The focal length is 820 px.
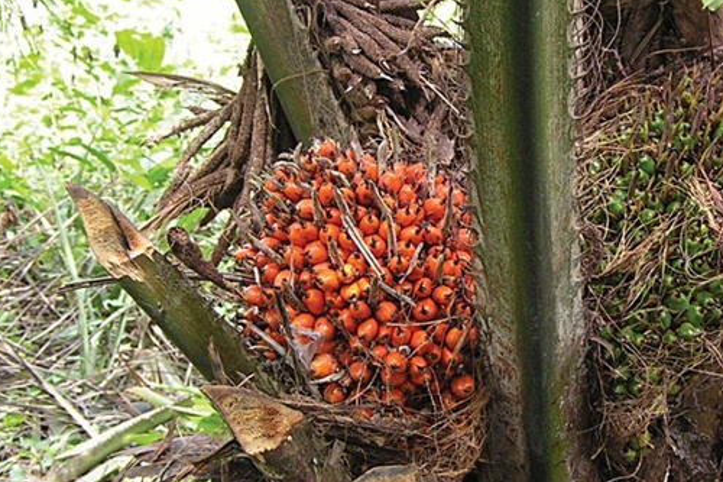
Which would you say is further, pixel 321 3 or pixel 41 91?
pixel 41 91

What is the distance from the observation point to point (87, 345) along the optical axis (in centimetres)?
310

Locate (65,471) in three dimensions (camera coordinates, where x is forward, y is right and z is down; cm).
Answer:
(250, -92, 71)

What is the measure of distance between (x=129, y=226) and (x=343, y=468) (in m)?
0.42

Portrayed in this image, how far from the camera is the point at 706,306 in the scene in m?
1.20

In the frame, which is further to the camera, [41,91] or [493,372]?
[41,91]

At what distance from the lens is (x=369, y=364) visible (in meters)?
1.20

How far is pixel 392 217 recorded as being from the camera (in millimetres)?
1281

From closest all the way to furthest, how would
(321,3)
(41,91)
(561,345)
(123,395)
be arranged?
(561,345) → (321,3) → (123,395) → (41,91)

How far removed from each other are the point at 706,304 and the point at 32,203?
3.23 metres

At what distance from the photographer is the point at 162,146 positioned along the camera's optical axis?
13.2ft

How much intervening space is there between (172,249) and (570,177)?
1.81ft

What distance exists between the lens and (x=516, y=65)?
86cm

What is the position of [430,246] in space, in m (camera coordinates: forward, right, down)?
(1.28, 0.11, 0.01)

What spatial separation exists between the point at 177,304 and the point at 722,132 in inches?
35.0

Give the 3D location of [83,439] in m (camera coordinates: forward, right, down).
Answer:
(2.88, -0.99, 0.71)

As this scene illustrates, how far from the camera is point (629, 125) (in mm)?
1419

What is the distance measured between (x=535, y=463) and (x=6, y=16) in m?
2.43

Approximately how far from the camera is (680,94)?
1375 millimetres

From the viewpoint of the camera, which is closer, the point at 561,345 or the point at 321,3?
the point at 561,345

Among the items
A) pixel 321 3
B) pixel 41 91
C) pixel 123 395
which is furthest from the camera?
pixel 41 91

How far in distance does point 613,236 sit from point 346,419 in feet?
1.73

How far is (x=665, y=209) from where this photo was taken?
129cm
